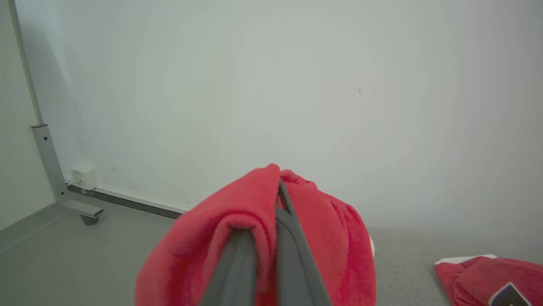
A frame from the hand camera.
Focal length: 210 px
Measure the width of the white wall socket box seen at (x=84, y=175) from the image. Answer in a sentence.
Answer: To fit around the white wall socket box seen at (x=84, y=175), the fingers should spread 0.098 m.
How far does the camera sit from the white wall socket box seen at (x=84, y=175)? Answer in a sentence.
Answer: The white wall socket box seen at (x=84, y=175) appears at a camera distance of 0.852 m.
